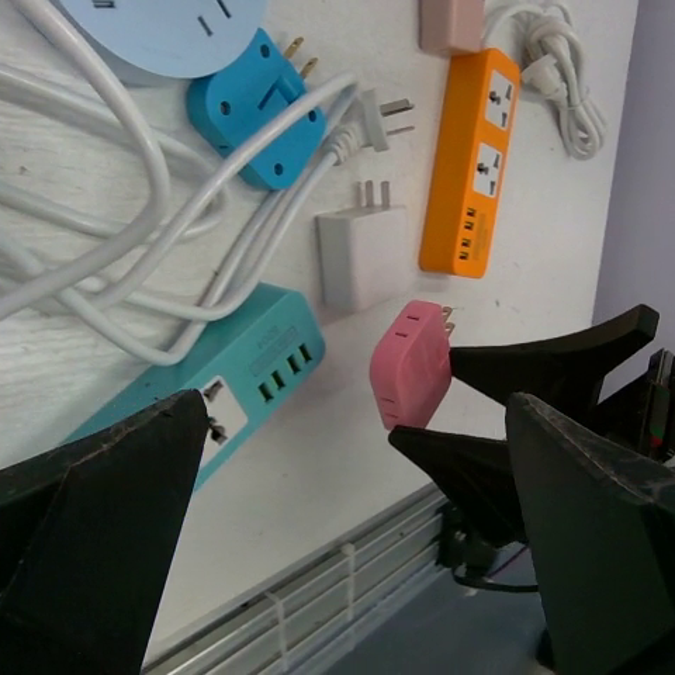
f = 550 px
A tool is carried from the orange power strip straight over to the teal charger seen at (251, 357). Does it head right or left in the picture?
left
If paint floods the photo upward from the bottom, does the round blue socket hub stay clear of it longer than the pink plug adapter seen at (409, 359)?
yes
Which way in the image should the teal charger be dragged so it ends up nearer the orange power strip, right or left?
right
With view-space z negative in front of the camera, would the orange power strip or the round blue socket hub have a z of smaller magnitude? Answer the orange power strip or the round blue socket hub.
the round blue socket hub
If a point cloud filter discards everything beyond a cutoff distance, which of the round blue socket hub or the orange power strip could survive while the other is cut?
the round blue socket hub
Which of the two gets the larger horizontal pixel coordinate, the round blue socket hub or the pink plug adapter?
the pink plug adapter
